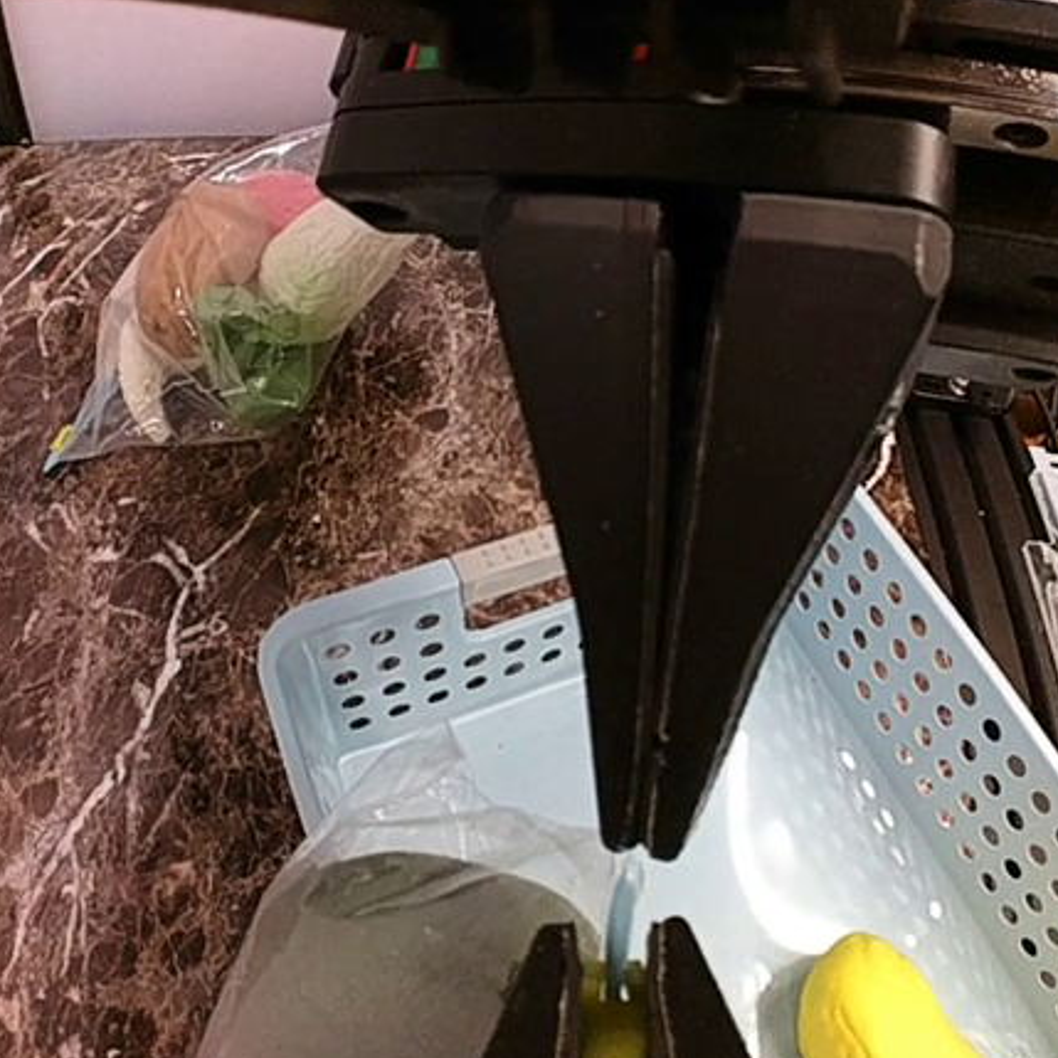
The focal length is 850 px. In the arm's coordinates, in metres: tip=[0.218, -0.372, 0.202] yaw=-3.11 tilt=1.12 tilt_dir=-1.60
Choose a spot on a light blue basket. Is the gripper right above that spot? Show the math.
Light blue basket: at (893, 802)
Where the gripper would land: (616, 952)
Error right in the picture: about 0.133 m
Error up in the picture: about 0.086 m
Picture right, in the arm's axes = (cos(yaw), sin(yaw)) = (cos(-3.11), sin(-3.11)) = (-1.000, -0.032)
Picture up, in the arm's axes = (-sin(yaw), cos(yaw)) = (0.032, -1.000)
Move = error right * picture right + error up * picture up = 0.133 * (-1.000, -0.032) + 0.086 * (0.032, -1.000) = (-0.130, -0.090) m
Goal = tip + move = (0.218, -0.372) + (-0.130, -0.090) = (0.088, -0.462) m
Length of the move = sqrt((-0.130)^2 + (-0.090)^2) = 0.158 m
Lined up (within 0.02 m)? 0.158 >= 0.02, so no
